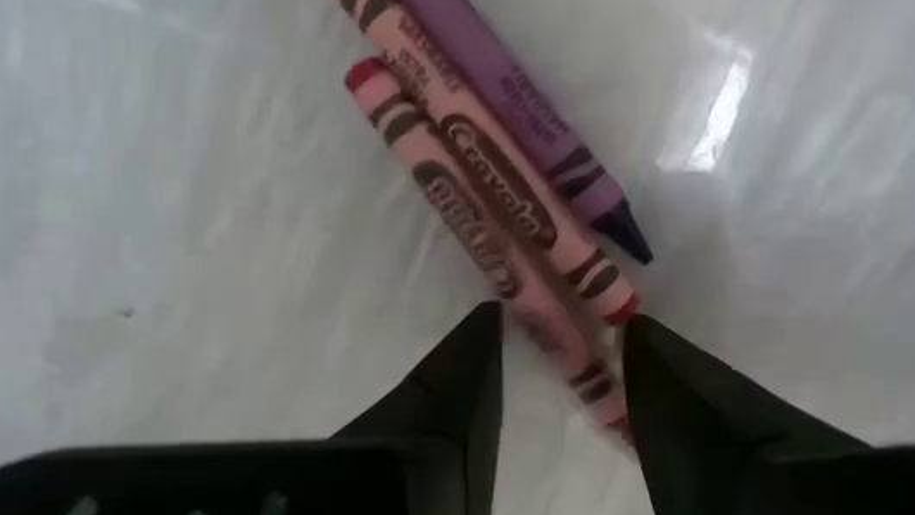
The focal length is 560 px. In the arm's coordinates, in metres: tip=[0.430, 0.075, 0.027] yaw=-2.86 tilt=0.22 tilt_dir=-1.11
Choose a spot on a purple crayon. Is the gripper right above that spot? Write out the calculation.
Purple crayon: pixel (496, 82)
Where the gripper would land: (566, 336)
Gap right in the image: about -0.013 m
Gap up in the image: about 0.048 m
Image right, in the arm's axes = (cos(yaw), sin(yaw)) = (cos(-2.86), sin(-2.86)) = (-0.961, -0.278)
Image up, in the arm's axes = (-sin(yaw), cos(yaw)) = (0.278, -0.961)
Move = gap right * image right + gap up * image up = -0.013 * (-0.961, -0.278) + 0.048 * (0.278, -0.961) = (0.026, -0.043) m
Target = tip + move = (0.430, 0.075) + (0.026, -0.043) = (0.456, 0.032) m
Distance to move = sqrt(0.026^2 + (-0.043)^2) = 0.050 m
Lined up (within 0.02 m)? 0.050 >= 0.02, so no
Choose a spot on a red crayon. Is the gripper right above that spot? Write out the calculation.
Red crayon: pixel (477, 222)
Where the gripper would land: (566, 336)
Gap right in the image: about -0.017 m
Gap up in the image: about 0.023 m
Image right, in the arm's axes = (cos(yaw), sin(yaw)) = (cos(-2.86), sin(-2.86)) = (-0.961, -0.278)
Image up, in the arm's axes = (-sin(yaw), cos(yaw)) = (0.278, -0.961)
Move = gap right * image right + gap up * image up = -0.017 * (-0.961, -0.278) + 0.023 * (0.278, -0.961) = (0.023, -0.017) m
Target = tip + move = (0.430, 0.075) + (0.023, -0.017) = (0.453, 0.058) m
Distance to move = sqrt(0.023^2 + (-0.017)^2) = 0.029 m
Lined up (within 0.02 m)? 0.029 >= 0.02, so no
